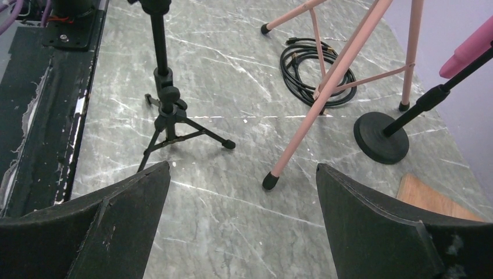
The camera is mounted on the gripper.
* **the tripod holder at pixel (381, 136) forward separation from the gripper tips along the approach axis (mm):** 227
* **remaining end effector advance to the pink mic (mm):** 224
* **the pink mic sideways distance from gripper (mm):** 300 to the right
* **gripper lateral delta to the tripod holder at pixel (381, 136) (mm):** 249 to the right
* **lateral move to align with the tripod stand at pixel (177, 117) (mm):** 92 to the left
